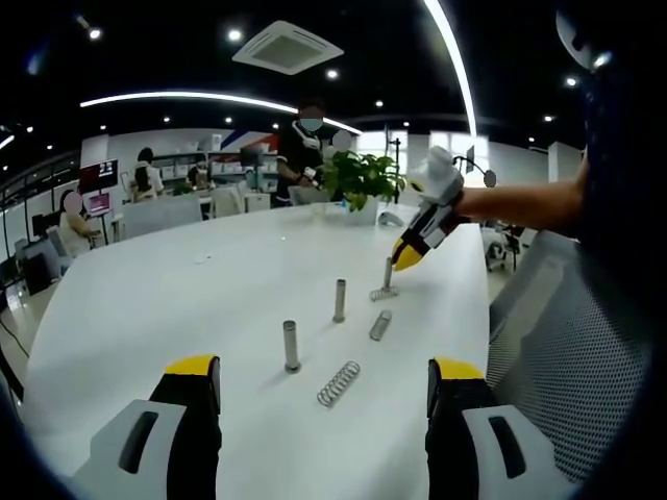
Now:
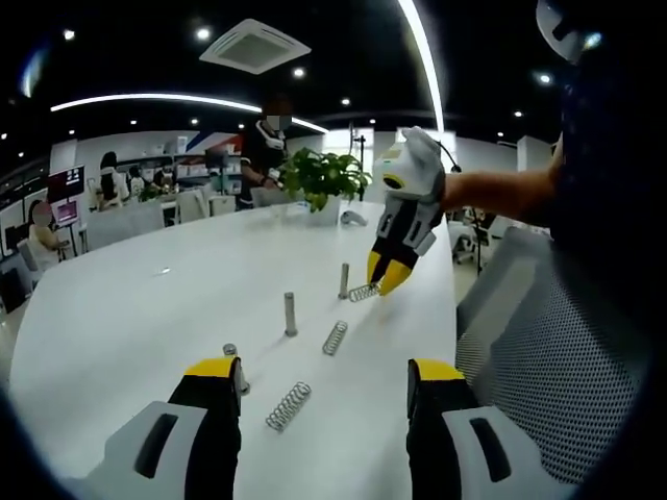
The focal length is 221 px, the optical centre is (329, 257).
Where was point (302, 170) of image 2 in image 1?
[342, 170]
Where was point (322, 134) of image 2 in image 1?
[357, 136]
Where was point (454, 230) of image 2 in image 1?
[487, 237]
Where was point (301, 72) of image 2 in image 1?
[335, 73]
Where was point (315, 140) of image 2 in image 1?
[350, 141]
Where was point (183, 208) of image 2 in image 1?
[219, 204]
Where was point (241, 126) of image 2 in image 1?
[275, 126]
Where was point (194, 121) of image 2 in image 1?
[228, 120]
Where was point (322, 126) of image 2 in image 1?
[357, 128]
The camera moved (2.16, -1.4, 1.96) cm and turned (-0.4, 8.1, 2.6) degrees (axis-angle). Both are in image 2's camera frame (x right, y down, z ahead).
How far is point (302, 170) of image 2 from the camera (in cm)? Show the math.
In image 1: (342, 170)
Lens distortion: small
Without the rotation = (342, 170) rotated by (0.4, -8.1, -2.6) degrees = (307, 168)
Parallax in x = 307 - 302 = 5 px, too small to triangulate
Depth by eye ~ 82.1 cm
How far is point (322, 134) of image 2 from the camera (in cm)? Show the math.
In image 1: (357, 136)
Lens distortion: too large to triangulate
Depth by eye ~ 519.9 cm
